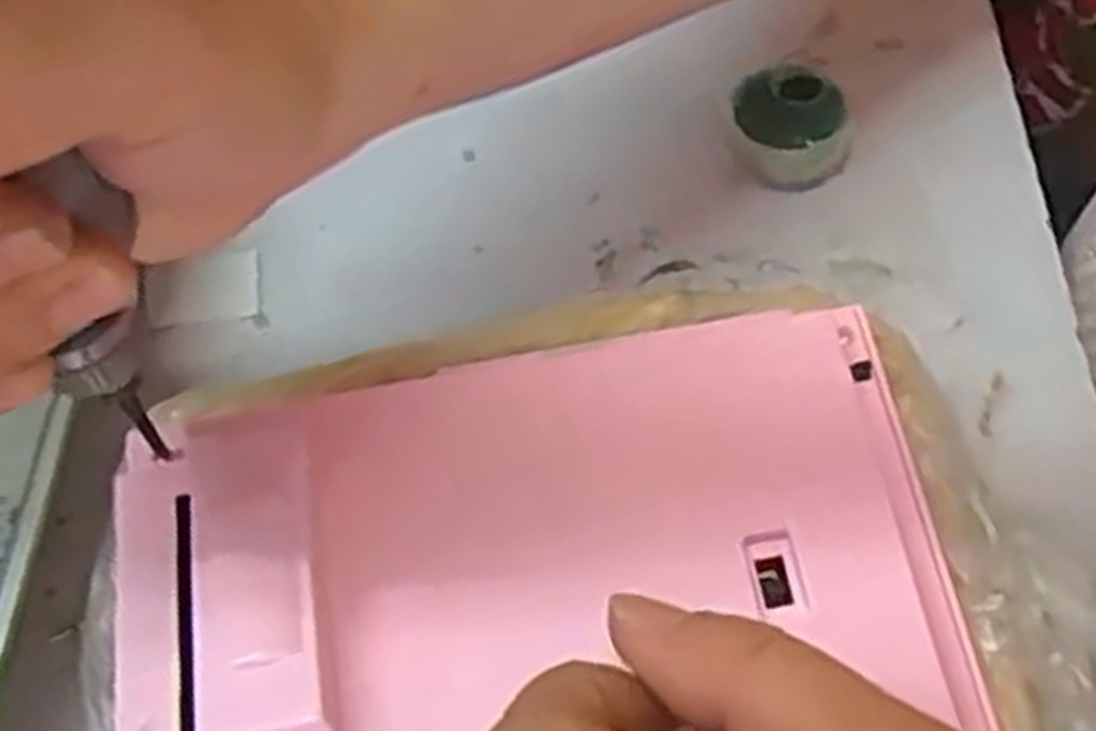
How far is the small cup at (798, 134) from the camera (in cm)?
34.9
